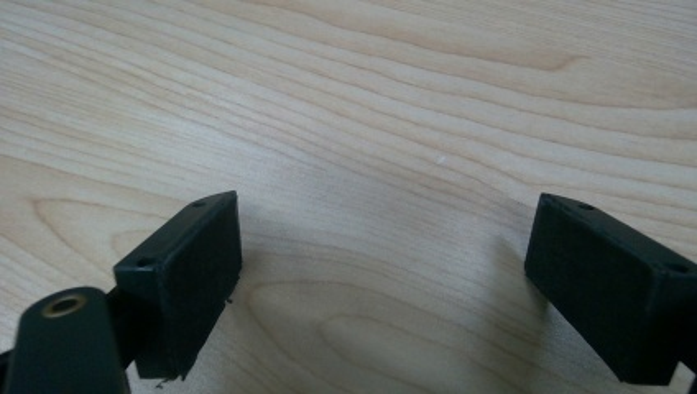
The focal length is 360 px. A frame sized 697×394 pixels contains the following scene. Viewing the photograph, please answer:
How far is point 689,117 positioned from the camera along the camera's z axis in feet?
0.411

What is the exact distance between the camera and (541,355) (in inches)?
3.59

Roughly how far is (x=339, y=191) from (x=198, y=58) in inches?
3.30

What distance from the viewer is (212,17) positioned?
0.154 metres

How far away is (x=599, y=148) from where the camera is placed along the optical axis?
0.120 meters

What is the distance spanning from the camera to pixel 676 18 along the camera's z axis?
5.87 inches

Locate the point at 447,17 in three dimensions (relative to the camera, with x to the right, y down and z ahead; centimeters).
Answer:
(4.3, -7.7, 15.2)

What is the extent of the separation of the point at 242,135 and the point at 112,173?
44mm

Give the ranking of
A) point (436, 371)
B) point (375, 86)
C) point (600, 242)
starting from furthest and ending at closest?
point (375, 86) > point (436, 371) > point (600, 242)

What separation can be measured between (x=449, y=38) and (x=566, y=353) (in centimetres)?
12.0

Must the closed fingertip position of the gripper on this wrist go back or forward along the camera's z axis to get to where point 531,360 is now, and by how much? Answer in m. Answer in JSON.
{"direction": "back", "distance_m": 0.022}

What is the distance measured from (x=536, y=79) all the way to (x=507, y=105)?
0.019 m

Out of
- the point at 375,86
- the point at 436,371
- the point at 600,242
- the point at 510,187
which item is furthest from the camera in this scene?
the point at 375,86

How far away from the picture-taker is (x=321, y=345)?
0.305 feet

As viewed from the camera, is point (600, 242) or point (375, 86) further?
point (375, 86)

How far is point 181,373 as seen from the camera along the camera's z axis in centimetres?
6.5

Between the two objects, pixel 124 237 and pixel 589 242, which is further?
pixel 124 237

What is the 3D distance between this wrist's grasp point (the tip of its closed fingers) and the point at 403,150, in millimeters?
26

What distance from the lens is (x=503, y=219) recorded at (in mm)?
109

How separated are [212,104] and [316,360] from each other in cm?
9.6

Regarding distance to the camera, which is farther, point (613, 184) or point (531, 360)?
point (613, 184)

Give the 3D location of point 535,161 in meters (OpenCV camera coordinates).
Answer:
(0.062, -0.012, 0.118)

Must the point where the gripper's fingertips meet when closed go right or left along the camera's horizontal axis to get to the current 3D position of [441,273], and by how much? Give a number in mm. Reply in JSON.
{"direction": "right", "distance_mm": 18}

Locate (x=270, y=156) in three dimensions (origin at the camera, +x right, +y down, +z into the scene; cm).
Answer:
(-2.6, -1.3, 12.0)

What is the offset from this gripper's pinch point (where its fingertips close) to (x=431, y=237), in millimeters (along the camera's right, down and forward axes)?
(16, 6, -6)

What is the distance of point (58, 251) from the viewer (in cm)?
10.5
